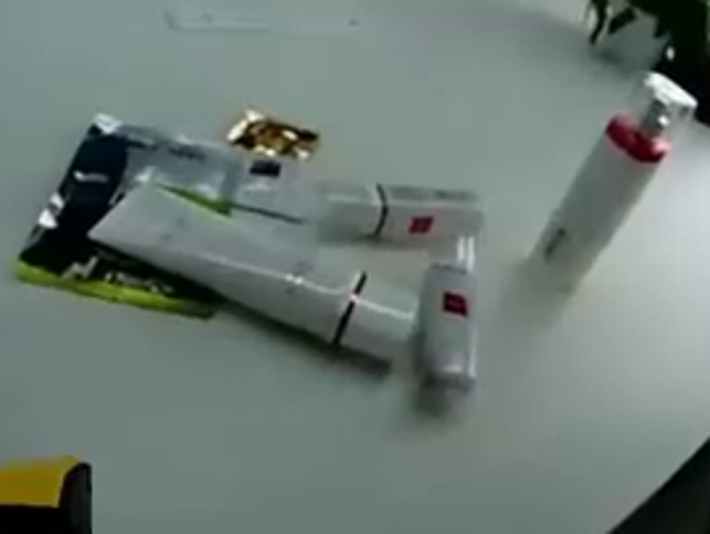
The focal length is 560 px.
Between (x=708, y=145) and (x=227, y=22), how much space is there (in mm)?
784

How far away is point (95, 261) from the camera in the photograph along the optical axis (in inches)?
11.57

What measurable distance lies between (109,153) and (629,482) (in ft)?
1.300

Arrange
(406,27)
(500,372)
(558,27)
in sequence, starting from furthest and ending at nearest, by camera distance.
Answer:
1. (558,27)
2. (406,27)
3. (500,372)

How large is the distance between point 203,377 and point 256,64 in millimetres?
355

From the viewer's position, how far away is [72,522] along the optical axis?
8.5 cm

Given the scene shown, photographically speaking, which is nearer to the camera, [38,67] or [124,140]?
[124,140]

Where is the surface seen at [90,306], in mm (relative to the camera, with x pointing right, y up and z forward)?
(-142, -23, 275)

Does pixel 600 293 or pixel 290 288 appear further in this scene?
pixel 600 293

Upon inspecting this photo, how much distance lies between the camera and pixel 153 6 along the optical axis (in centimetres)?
56.1

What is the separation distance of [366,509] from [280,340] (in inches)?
4.03

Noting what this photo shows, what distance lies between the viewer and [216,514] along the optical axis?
0.726 feet

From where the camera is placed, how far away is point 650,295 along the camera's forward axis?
1.400ft

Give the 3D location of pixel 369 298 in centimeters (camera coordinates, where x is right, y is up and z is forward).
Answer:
(0.8, -1.7, 29.9)

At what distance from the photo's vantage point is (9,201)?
0.304 metres

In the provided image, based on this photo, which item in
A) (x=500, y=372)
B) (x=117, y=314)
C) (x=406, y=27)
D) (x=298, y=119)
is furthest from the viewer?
(x=406, y=27)

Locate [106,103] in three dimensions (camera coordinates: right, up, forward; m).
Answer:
(-0.202, 0.126, 0.404)

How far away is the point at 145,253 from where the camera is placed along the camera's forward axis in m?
0.296

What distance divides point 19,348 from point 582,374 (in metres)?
0.331

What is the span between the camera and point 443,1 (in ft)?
2.919

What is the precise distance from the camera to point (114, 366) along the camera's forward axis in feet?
0.840

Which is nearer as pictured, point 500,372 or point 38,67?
point 500,372

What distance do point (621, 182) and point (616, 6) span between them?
80.6 cm
